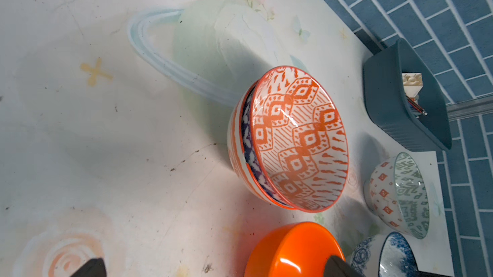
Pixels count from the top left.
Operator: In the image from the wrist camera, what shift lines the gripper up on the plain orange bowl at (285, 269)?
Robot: 7.6 centimeters to the right / 13.8 centimeters down
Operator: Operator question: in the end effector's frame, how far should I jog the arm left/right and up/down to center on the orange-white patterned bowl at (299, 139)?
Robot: 9.2 centimeters to the right / 2.8 centimeters down
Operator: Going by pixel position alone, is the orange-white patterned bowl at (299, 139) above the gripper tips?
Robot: yep
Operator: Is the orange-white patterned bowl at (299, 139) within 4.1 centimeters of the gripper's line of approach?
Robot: nope
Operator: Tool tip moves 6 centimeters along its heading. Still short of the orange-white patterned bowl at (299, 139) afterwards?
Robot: yep
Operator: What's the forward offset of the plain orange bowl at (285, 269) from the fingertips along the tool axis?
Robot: 8.8 centimeters
